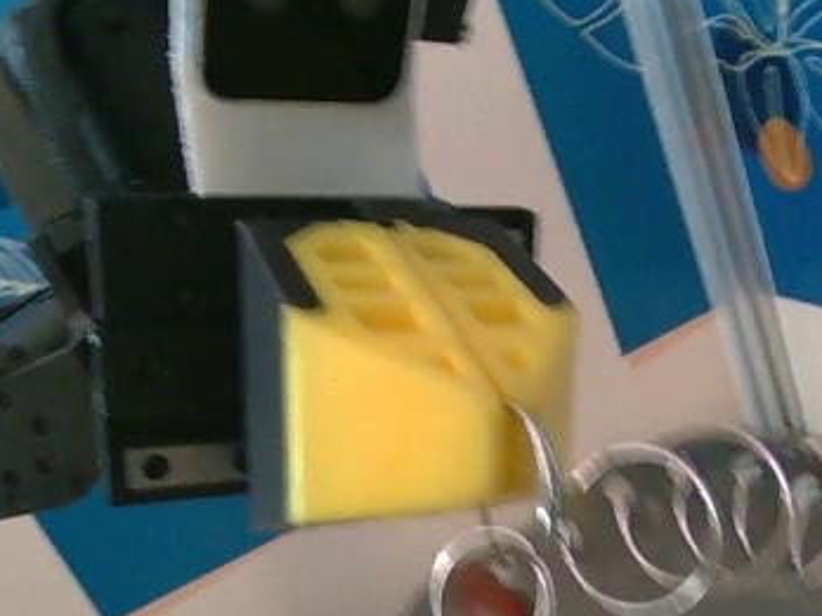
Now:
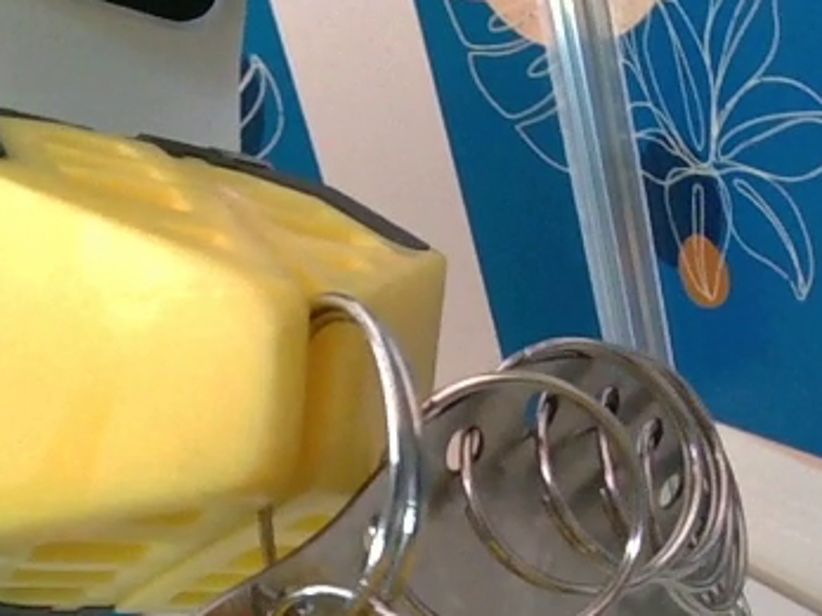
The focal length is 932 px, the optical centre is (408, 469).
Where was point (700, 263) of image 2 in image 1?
[781, 146]
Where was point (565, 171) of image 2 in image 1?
[637, 70]
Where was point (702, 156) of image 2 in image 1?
[773, 37]
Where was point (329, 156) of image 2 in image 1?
hidden
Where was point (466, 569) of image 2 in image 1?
moved
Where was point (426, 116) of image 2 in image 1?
[492, 36]
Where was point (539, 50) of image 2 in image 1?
out of view
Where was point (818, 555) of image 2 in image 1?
out of view
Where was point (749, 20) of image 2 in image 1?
out of view
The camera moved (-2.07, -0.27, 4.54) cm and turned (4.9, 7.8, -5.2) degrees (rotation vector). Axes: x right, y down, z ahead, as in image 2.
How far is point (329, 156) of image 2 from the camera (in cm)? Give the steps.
Match in image 1: hidden, so can't triangulate
Depth ≈ 70.5 cm
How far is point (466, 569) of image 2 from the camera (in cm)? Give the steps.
Match in image 1: it moved, so can't triangulate
Depth ≈ 9.4 cm
